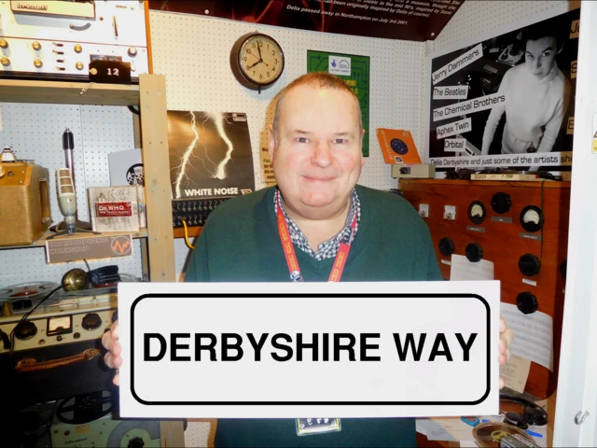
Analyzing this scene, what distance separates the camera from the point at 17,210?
51.8 inches

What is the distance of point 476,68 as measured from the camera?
6.88 feet

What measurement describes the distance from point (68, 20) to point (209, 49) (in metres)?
0.74

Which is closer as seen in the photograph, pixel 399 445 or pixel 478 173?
pixel 399 445

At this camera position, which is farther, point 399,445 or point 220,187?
point 220,187

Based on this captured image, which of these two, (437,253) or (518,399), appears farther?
(437,253)

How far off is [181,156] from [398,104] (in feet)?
4.80

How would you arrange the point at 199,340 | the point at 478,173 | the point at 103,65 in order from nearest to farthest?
the point at 199,340 < the point at 103,65 < the point at 478,173

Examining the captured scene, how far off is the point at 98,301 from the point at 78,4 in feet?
3.64

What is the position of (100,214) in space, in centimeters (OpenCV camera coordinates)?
(-78, -4, 148)

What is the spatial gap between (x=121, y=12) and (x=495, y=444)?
2.10 metres

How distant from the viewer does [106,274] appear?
168cm

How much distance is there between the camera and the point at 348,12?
218cm

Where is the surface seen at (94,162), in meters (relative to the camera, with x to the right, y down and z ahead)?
(-1.00, -0.30, 1.85)

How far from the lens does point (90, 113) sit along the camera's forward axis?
5.98 ft

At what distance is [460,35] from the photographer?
7.43ft

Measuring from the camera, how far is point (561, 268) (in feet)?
4.88

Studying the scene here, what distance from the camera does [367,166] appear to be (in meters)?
2.45

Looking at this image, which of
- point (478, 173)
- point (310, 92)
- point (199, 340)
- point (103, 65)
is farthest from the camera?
point (478, 173)

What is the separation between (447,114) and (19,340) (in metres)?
2.41

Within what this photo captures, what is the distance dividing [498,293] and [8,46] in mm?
1733

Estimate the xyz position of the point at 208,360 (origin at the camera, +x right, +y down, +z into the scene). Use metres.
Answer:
(-0.21, 0.32, 0.88)

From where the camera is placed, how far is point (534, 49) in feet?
5.87
